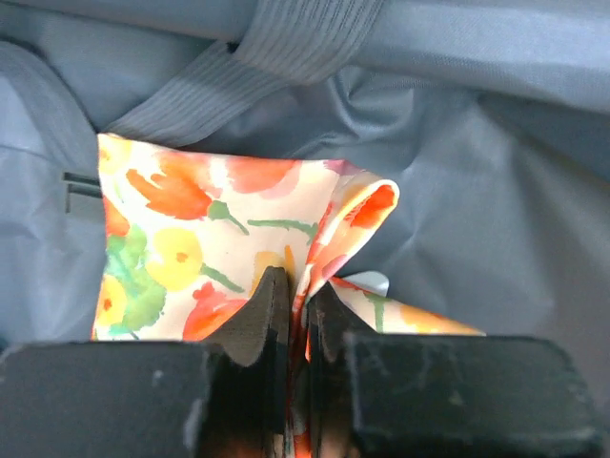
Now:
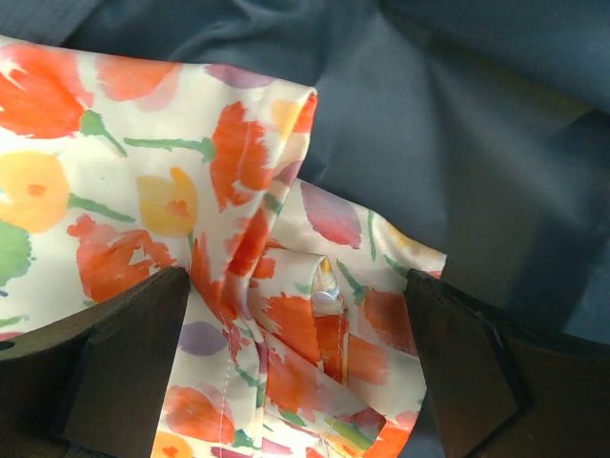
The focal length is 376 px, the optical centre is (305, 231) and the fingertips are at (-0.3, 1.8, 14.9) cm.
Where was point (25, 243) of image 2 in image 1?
[162, 299]
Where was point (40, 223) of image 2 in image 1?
[177, 284]
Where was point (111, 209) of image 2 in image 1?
[229, 279]
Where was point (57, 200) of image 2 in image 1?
[193, 267]
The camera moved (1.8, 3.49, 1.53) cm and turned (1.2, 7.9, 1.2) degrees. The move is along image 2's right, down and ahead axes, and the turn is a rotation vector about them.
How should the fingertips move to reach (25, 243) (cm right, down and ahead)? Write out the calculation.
Match in image 1: (162, 299)
Lens distortion: small
Corrected for the turn = (162, 299) rotated by (-1.2, -7.9, -1.2) degrees = (100, 316)
Parallax in x = 100 - 25 = 75 px
Pixels from centre = 100 - 305 = -205 px
Depth = (focal length · move right - pixels from centre · move ahead) / parallax = (376 · 1.8 - (-205) · 1.53) / 75 = (676.8 - (-313.65)) / 75 = 990.45 / 75 = 13.2 cm
Right of the camera ≈ -10.0 cm
Down from the camera ≈ 0.5 cm
Offset = (right, down, depth) - fingertips = (-10.0, 0.5, 13.2) - (-0.3, 1.8, 14.9) = (-9.7, -1.3, -1.7) cm
Between the fingers? no
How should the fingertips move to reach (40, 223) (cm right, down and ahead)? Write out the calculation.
Match in image 1: (177, 284)
Lens distortion: small
Corrected for the turn = (177, 284) rotated by (-1.2, -7.9, -1.2) degrees = (117, 299)
Parallax in x = 117 - 40 = 77 px
Pixels from centre = 117 - 305 = -188 px
Depth = (focal length · move right - pixels from centre · move ahead) / parallax = (376 · 1.8 - (-188) · 1.53) / 77 = (676.8 - (-287.64)) / 77 = 964.44 / 77 = 12.5 cm
Right of the camera ≈ -9.0 cm
Down from the camera ≈ -0.2 cm
Offset = (right, down, depth) - fingertips = (-9.0, -0.2, 12.5) - (-0.3, 1.8, 14.9) = (-8.7, -2.0, -2.4) cm
Between the fingers? no
